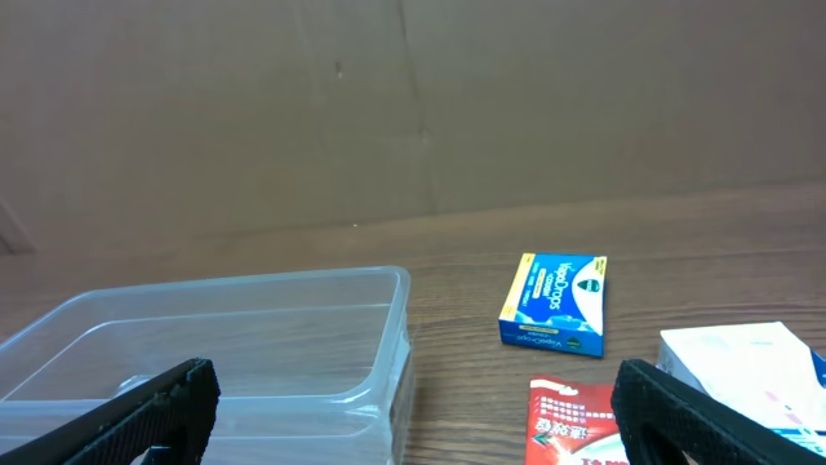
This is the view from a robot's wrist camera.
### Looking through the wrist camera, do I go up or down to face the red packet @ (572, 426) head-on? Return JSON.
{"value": "down"}

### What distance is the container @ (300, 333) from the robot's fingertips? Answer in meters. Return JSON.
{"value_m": 0.287}

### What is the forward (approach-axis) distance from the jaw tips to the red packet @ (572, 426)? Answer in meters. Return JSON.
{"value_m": 0.108}

